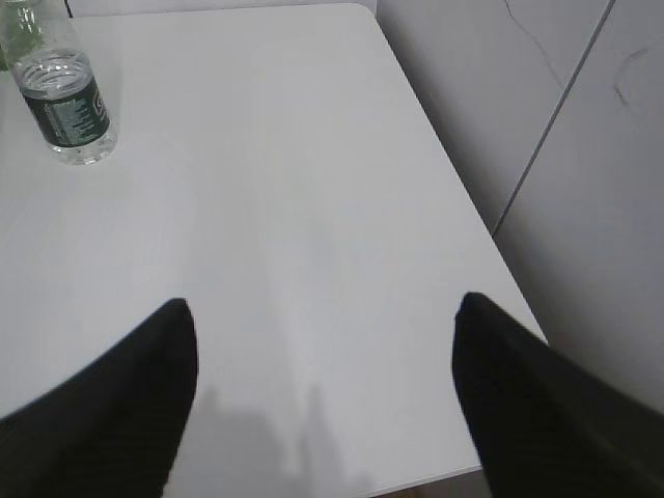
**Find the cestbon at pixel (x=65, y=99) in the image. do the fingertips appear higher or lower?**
lower

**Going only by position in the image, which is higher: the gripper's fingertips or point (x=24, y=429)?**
the gripper's fingertips

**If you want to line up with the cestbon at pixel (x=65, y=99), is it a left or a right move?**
left

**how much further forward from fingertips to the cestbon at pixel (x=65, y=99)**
32.0 cm

